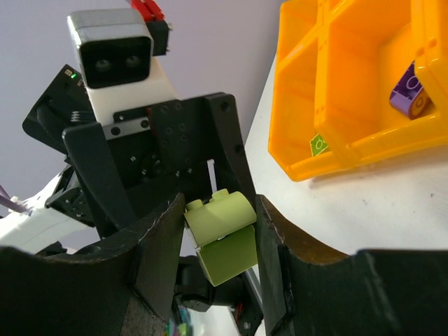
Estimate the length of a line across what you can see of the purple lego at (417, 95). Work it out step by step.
Real size ~ 3.6 cm
Endpoints: (398, 82), (429, 103)
Size in the image = sqrt((429 - 398)**2 + (103 - 82)**2) = 37 px
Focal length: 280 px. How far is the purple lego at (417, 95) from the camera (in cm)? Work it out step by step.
Distance from the camera = focal length * real size / size in the image = 280 * 3.6 / 37 = 27.2 cm
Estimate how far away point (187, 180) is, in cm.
21.0
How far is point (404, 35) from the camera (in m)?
0.316
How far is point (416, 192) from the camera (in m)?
0.266
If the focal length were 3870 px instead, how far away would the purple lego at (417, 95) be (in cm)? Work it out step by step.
Distance from the camera = focal length * real size / size in the image = 3870 * 3.6 / 37 = 376.5 cm
